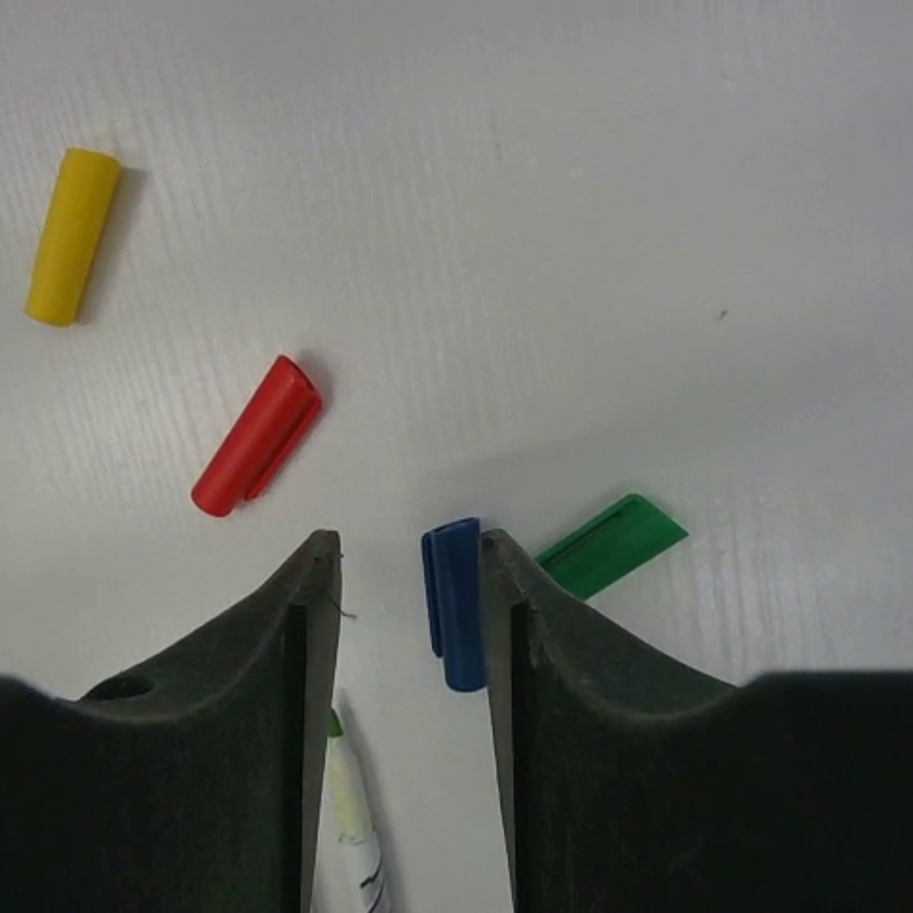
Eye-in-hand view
### Which side of the yellow cap at pixel (86, 181), right or left in the image, would need padding to protect it from a sideways knock against the red cap at pixel (284, 404)?
right

### Were the yellow cap at pixel (86, 181) and the red cap at pixel (284, 404) swapped, would the camera then see the yellow cap at pixel (86, 181) to the right or left of the red cap at pixel (284, 404)?
right

